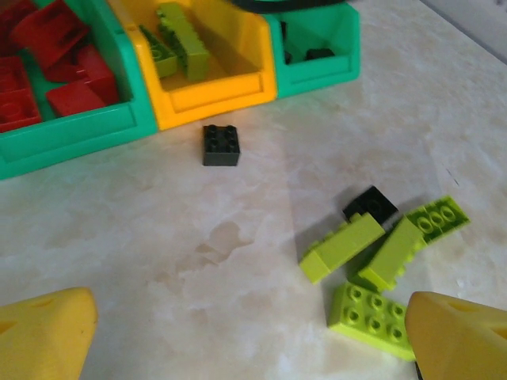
Q1. If I'm the end effector, what's the offset to the orange-yellow bin at x=214, y=93 from my fingertips? Use millimeters. A rough figure will do. Say it as you would aloud.
A1. Thirty-two millimetres left, thirty millimetres up, two hundred thirteen millimetres forward.

Q2. if the hand moves 200 millimetres straight ahead, does it still fall short of the flat lime plate at x=371, y=316
A2. No.

Q3. alignment move for the flat lime plate at x=371, y=316? Use millimeters. A rough figure will do. Say it as you would aloud.
A3. Eighty-five millimetres right, one hundred one millimetres down.

Q4. How far would my fingertips travel in a straight line to get to the black brick at x=221, y=145? Use millimeters. A rough figure will do. Say it as you would aloud.
A4. One hundred ninety-five millimetres.

